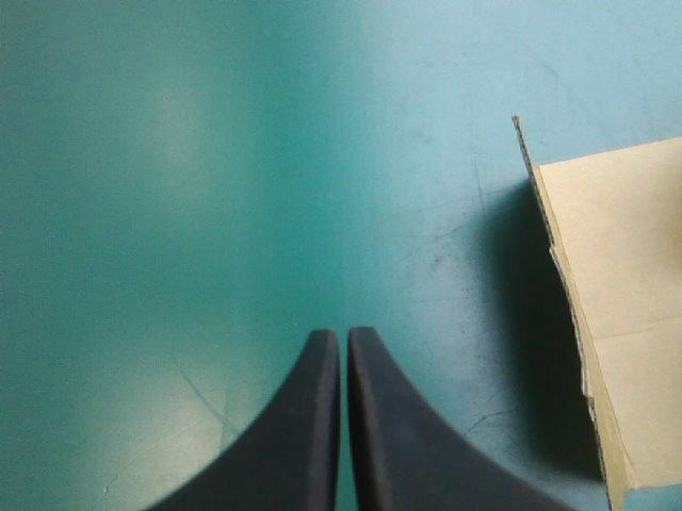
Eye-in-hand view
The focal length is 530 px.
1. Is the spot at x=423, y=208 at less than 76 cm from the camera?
yes
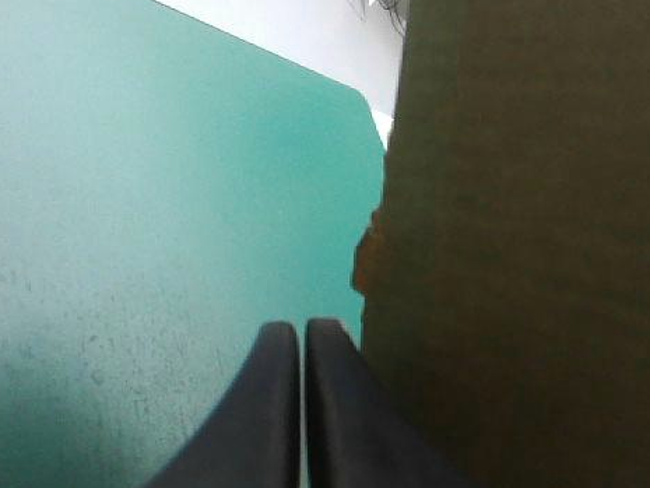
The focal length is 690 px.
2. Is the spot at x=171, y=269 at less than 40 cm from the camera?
no
